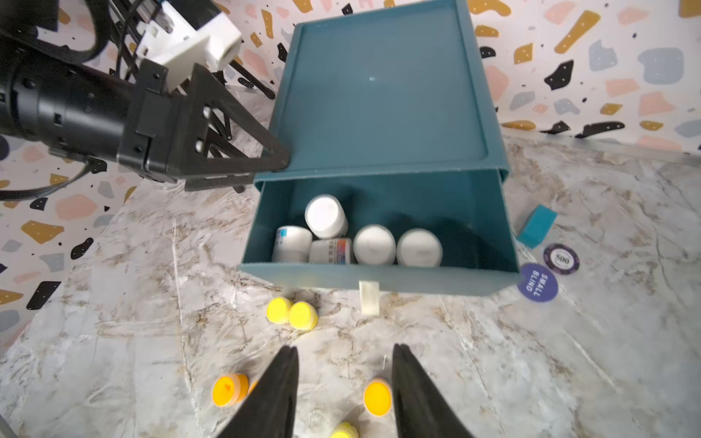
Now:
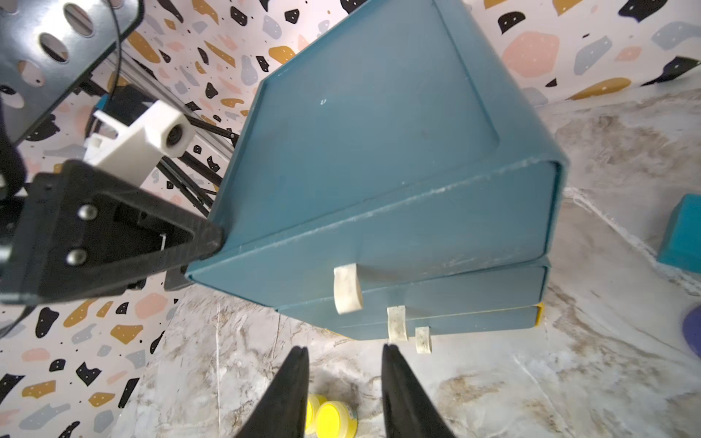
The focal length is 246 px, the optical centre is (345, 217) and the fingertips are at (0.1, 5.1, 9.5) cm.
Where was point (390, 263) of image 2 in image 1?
[407, 212]
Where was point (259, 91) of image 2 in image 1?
[298, 35]
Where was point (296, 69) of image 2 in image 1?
[338, 33]
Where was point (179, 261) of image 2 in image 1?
[258, 169]
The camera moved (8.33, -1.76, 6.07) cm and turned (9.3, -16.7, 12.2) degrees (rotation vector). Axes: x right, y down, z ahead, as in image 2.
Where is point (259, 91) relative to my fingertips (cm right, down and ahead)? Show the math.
Match in image 1: (298, 35)
Lens distortion: small
Without the rotation = (298, 35) rotated by (-9.3, 16.7, -12.2) degrees = (342, 100)
Shift in x = 342 - 259 = 83 px
Pixels from centre = 342 - 345 = -3 px
Depth = (focal length · move right - pixels from centre · move ahead) / shift = (246 · 8.33 - (-3) · 6.07) / 83 = (2049.18 - (-18.21)) / 83 = 2067.39 / 83 = 24.9 cm
Right of the camera ≈ -8.7 cm
Down from the camera ≈ -11.9 cm
From the fingertips = (right, down, depth) - fingertips = (-8.7, -11.9, 24.9) - (0.1, 5.1, 9.5) = (-8.8, -17.0, 15.4) cm
Between the fingers? no
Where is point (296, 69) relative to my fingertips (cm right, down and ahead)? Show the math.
Match in image 1: (338, 33)
Lens distortion: small
Without the rotation = (338, 33) rotated by (-9.3, 16.7, -12.2) degrees = (376, 85)
Shift in x = 376 - 296 = 80 px
Pixels from centre = 376 - 345 = 31 px
Depth = (focal length · move right - pixels from centre · move ahead) / shift = (246 · 8.33 - 31 · 6.07) / 80 = (2049.18 - 188.17) / 80 = 1861.01 / 80 = 23.3 cm
Right of the camera ≈ -4.6 cm
Down from the camera ≈ -13.1 cm
From the fingertips = (right, down, depth) - fingertips = (-4.6, -13.1, 23.3) - (0.1, 5.1, 9.5) = (-4.7, -18.2, 13.8) cm
Between the fingers? no
